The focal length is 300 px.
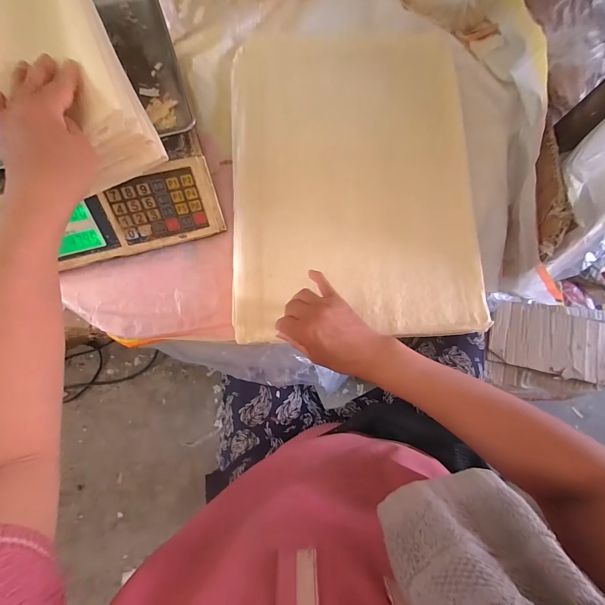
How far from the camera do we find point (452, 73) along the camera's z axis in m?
0.48

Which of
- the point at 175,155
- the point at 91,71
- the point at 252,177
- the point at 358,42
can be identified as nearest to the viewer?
the point at 91,71

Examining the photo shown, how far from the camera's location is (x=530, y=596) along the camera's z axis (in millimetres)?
153

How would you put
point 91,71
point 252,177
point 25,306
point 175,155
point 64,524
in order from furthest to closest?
point 64,524
point 252,177
point 175,155
point 91,71
point 25,306

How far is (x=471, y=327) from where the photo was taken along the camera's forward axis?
39.2 cm

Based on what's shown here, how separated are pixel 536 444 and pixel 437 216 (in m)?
0.30

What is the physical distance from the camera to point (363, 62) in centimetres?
48.6

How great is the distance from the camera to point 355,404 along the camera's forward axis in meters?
0.52

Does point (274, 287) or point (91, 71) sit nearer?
point (91, 71)

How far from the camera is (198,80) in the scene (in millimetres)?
471

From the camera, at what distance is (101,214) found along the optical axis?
0.37 m

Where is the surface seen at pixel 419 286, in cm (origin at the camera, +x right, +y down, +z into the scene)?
(16.5, -2.2, 41.6)

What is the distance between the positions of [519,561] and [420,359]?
15.4 centimetres

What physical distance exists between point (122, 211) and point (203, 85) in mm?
260

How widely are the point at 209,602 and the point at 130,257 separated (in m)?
0.38

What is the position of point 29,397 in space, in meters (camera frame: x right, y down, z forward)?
(-0.201, 0.070, 0.218)

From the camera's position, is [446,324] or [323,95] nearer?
[446,324]

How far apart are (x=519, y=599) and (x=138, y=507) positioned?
954mm

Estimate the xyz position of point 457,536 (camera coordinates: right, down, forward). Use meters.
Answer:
(0.090, 0.135, 0.171)

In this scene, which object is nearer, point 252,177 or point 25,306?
point 25,306

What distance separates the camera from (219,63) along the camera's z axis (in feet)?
1.59

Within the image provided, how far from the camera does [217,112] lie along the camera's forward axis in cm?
46.7

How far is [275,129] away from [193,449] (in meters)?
0.84
